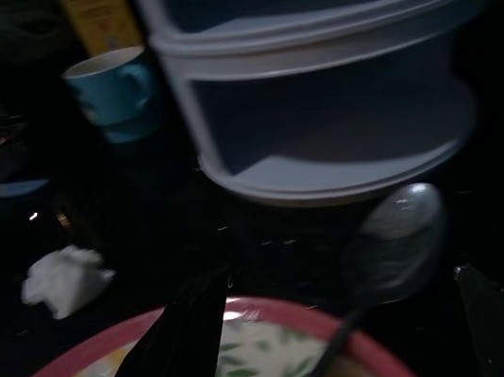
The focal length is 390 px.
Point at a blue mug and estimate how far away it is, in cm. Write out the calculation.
Location: (116, 90)
Edges: (83, 112), (156, 81)
Size in pixels = sqrt((156 - 83)^2 + (112 - 81)^2) = 79 px
Physical size: about 8.0 cm
Depth = focal length * physical size / size in pixels = 390 * 8.0 / 79 = 39.5 cm
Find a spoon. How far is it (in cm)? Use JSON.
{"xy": [393, 237], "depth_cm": 22.2}
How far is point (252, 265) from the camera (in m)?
0.244
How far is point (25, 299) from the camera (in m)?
0.254
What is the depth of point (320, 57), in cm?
20.8
